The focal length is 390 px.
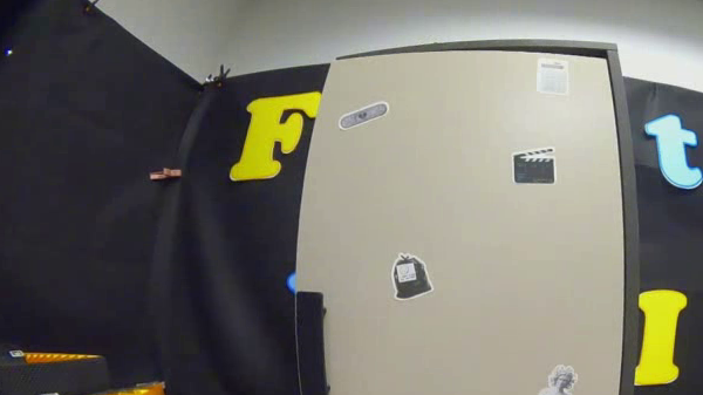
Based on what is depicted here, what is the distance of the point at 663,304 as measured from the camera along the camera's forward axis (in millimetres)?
641

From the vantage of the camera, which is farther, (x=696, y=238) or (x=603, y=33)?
(x=603, y=33)

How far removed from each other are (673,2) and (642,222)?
114.7cm

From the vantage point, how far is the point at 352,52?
43.08 inches

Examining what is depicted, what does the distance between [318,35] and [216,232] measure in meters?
0.725

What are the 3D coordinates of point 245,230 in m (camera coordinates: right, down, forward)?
(-0.267, 0.079, 0.913)

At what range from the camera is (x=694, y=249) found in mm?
653

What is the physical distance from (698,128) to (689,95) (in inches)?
5.66

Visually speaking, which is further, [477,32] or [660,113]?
[477,32]

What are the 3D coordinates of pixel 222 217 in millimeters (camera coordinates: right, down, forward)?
(-335, 42, 928)

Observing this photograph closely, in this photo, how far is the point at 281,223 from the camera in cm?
91.1

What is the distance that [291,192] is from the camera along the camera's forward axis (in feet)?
3.080

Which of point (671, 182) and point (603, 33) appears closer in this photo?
point (671, 182)

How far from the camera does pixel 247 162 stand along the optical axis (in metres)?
0.973

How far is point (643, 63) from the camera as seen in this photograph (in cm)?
91.7

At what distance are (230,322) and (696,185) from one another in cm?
126.3

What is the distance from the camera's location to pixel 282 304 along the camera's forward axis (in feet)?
2.790

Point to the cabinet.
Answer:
[464,298]
